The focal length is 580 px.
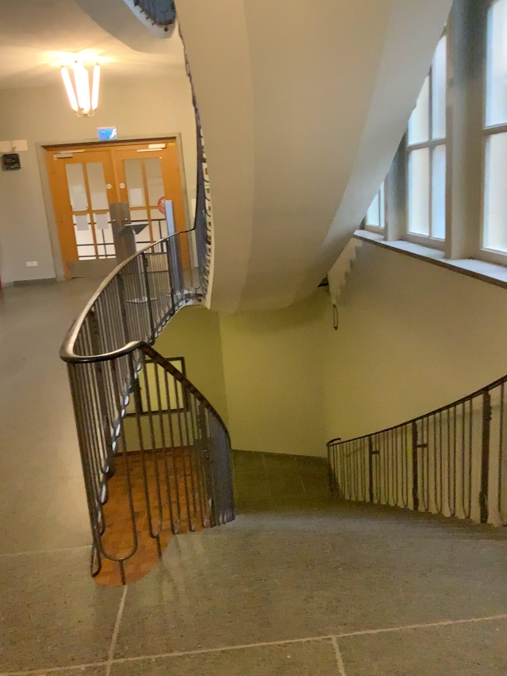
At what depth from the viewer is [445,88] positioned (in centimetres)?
422

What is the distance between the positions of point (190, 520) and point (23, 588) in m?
0.81

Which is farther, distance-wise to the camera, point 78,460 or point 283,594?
point 78,460

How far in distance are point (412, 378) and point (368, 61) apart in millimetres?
2592

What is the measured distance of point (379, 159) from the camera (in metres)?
4.66

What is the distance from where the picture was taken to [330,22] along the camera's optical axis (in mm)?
3127

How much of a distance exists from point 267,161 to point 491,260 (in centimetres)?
179

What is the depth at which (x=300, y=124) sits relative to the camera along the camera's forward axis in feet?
13.0

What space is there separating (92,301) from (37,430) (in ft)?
3.04

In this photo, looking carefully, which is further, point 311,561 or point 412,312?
point 412,312

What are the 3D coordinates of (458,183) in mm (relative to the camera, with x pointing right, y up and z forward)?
(1509, 1133, 4250)

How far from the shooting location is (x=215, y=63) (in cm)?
345

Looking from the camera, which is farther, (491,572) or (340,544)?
(340,544)

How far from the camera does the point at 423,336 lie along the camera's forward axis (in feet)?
15.5

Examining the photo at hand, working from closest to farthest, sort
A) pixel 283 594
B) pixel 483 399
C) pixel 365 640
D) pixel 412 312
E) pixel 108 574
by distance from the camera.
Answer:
pixel 365 640 < pixel 283 594 < pixel 108 574 < pixel 483 399 < pixel 412 312

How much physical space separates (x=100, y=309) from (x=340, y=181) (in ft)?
7.51

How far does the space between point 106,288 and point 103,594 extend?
2.17 m

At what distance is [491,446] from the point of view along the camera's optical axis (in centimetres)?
368

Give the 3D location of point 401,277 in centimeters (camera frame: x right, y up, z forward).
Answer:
(126, 52, 495)

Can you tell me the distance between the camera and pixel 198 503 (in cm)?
298

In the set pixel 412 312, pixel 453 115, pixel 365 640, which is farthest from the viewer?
pixel 412 312

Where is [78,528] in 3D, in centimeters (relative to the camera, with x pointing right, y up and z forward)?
(-79, -86, 262)

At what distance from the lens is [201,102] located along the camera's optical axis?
3844 millimetres
